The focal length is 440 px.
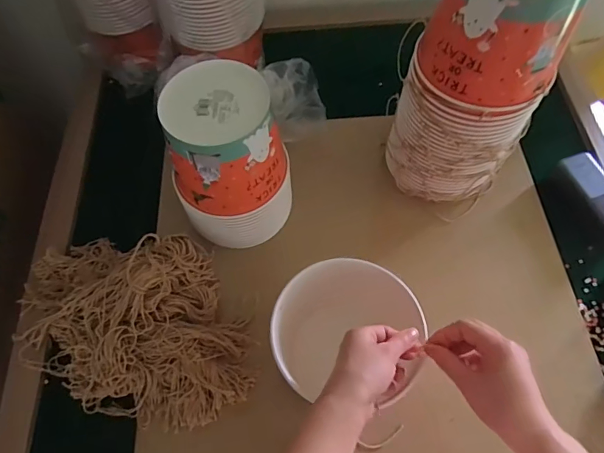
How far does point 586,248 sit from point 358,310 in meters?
0.400

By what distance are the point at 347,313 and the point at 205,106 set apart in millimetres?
286

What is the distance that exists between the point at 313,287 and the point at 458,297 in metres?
0.266

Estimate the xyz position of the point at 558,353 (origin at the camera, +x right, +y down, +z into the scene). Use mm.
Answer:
(317, 158, 567)

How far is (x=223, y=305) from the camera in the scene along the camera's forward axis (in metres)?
0.689

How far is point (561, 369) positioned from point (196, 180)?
1.651 ft

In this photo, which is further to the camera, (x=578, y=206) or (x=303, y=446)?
(x=578, y=206)

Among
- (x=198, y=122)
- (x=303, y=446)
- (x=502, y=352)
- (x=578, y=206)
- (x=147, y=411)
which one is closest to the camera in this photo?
(x=303, y=446)

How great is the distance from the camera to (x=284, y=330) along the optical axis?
472 mm

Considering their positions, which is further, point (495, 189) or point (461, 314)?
point (495, 189)

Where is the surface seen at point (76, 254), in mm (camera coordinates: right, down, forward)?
(-339, 43, 632)

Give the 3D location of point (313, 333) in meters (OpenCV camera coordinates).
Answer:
(0.012, 0.116, 0.476)

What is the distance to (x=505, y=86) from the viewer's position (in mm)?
493

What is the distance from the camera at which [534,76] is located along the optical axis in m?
0.490

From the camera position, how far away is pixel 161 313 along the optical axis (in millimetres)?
545

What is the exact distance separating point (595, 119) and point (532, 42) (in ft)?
1.373

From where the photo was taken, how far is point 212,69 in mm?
508

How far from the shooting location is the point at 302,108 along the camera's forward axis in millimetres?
741

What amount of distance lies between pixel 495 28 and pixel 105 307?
0.543 m

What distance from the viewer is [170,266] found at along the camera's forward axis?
0.578 meters

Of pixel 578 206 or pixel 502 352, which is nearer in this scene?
pixel 502 352

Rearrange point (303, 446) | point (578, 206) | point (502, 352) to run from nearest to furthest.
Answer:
point (303, 446) → point (502, 352) → point (578, 206)

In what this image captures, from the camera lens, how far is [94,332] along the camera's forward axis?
53.6cm
